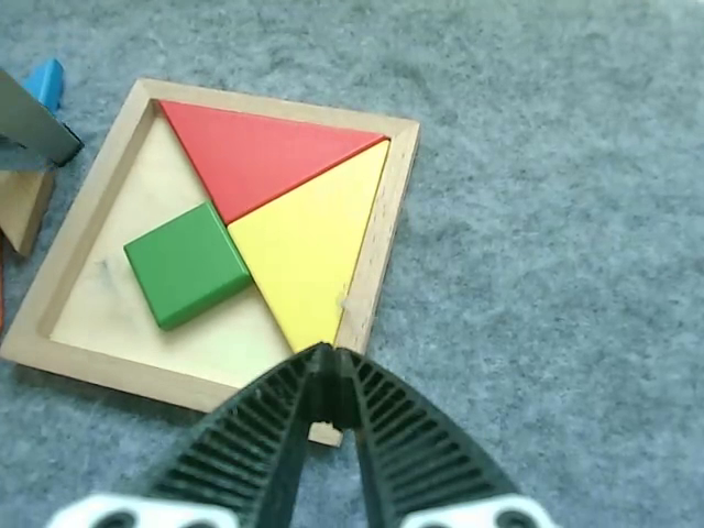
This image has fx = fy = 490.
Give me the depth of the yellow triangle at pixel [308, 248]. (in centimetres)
The camera is 17.1 centimetres from the yellow triangle at pixel [308, 248].
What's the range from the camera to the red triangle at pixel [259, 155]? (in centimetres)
It's 18.7 centimetres away.
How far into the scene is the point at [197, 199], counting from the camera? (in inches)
Depth: 7.5 inches.
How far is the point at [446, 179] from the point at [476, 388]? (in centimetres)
Best guess: 7.7 centimetres.
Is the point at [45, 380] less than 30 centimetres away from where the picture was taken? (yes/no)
Yes
